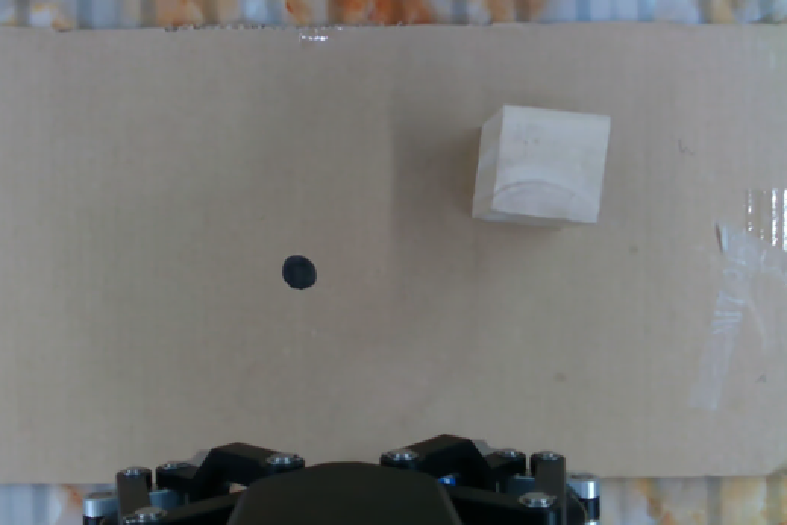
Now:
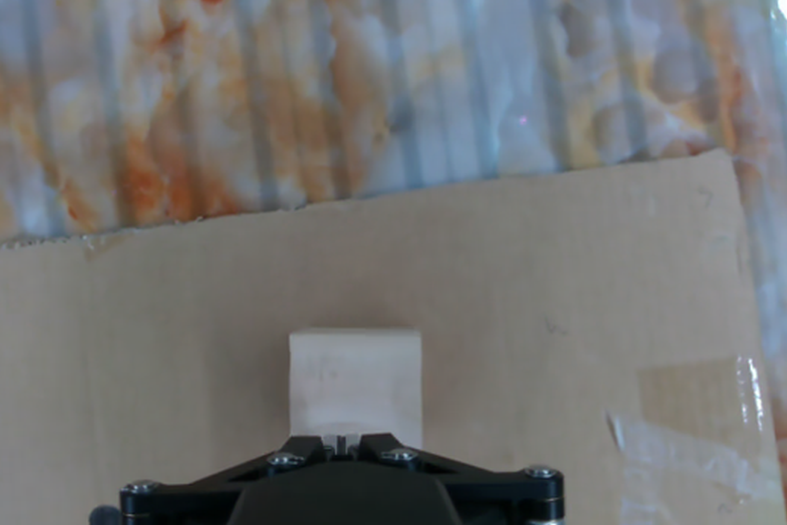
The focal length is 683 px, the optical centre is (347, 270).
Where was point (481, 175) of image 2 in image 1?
[639, 17]
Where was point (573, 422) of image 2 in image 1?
[689, 227]
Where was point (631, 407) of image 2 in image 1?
[736, 219]
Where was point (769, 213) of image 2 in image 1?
out of view
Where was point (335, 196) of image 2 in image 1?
[516, 19]
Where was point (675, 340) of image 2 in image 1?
[776, 170]
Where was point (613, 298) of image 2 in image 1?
[733, 130]
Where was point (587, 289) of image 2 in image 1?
[714, 121]
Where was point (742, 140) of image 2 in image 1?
out of view
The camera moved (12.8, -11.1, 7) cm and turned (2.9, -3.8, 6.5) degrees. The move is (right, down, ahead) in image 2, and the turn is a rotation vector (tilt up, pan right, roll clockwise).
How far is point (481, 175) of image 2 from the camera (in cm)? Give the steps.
Same point in image 1: (639, 17)
Lens distortion: small
Corrected for the turn = (639, 17) rotated by (-2.9, 3.8, -6.5) degrees = (659, 15)
Disparity in x = 659 - 481 = 178 px
Pixels from centre = 659 - 347 = 312 px
Depth = (focal length * move right - pixels from centre * move ahead) / disparity = (683 * 12.8 - 312 * 7) / 178 = (8742.4 - 2184) / 178 = 6558.4 / 178 = 36.8 cm
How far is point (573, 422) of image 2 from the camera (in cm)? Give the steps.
Same point in image 1: (689, 227)
Lens distortion: small
Corrected for the turn = (689, 227) rotated by (-2.9, 3.8, -6.5) degrees = (741, 218)
Disparity in y = 218 - 422 = -204 px
Pixels from centre = 218 - 270 = -52 px
Depth = (focal length * move down - pixels from centre * move ahead) / disparity = (683 * (-11.1) - (-52) * 7) / (-204) = (-7581.3 - (-364)) / (-204) = -7217.3 / (-204) = 35.4 cm
